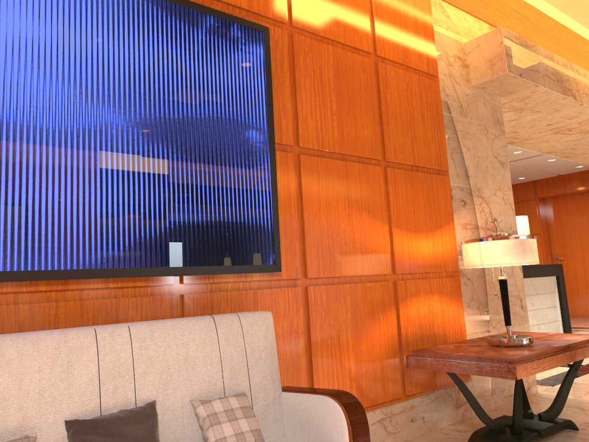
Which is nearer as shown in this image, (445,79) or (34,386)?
(34,386)

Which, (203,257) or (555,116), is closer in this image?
(203,257)

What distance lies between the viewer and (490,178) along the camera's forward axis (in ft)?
15.0

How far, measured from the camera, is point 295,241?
299 cm

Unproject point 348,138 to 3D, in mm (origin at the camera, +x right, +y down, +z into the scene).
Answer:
(365, -417, 3420)

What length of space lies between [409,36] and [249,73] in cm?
174

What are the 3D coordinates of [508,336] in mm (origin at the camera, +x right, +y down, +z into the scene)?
(1327, 844, 3157)

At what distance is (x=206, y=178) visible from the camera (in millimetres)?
2619

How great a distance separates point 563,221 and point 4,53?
11873 mm

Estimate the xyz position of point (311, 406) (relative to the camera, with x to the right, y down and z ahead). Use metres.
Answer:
(0.07, 0.89, 2.22)

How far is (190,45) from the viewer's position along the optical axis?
269 centimetres

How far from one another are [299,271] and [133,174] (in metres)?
1.12

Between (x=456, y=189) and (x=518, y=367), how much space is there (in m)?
1.83

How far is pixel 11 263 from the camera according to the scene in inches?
78.9

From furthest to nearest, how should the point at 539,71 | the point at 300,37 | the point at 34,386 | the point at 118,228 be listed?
the point at 539,71 → the point at 300,37 → the point at 118,228 → the point at 34,386

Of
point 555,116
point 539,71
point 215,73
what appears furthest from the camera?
point 555,116

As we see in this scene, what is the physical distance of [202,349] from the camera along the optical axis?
7.20 feet

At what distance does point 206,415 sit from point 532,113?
4.88 meters

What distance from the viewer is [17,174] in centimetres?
207

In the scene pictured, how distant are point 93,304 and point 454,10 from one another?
403 centimetres

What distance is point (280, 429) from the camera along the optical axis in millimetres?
2323

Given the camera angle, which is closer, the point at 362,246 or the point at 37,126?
the point at 37,126

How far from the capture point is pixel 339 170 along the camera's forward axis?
130 inches
